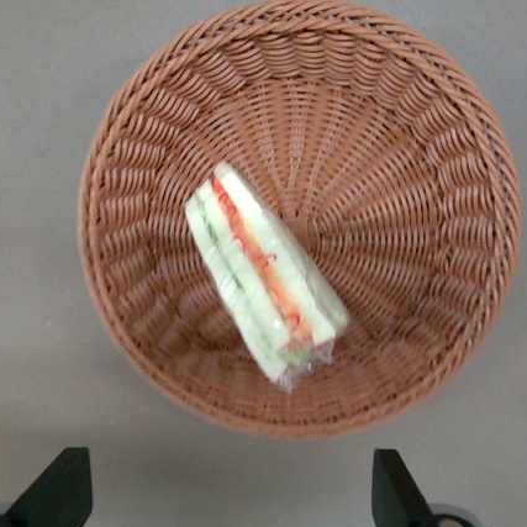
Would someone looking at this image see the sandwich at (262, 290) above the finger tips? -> yes
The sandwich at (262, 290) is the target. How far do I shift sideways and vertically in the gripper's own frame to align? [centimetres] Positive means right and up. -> (0.8, 3.9)
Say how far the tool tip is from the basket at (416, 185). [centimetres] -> 25.3
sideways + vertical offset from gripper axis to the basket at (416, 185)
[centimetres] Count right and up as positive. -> (11.7, 10.5)
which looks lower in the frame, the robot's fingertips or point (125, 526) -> point (125, 526)
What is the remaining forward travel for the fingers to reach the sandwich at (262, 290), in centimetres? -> 12.4
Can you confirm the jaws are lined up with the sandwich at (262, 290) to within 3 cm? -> no
